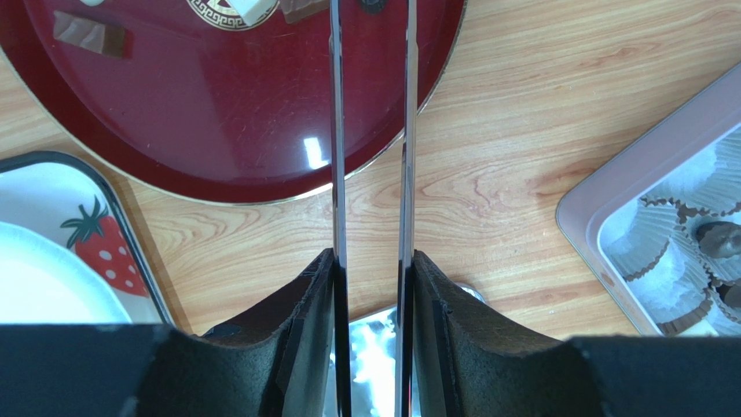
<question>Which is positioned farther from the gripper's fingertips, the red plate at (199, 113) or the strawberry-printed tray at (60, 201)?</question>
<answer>the strawberry-printed tray</answer>
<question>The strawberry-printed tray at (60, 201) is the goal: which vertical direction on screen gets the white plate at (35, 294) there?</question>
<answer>up</answer>
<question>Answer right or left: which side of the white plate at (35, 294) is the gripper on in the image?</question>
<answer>right</answer>
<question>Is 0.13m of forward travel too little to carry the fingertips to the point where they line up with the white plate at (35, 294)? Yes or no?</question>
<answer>no</answer>
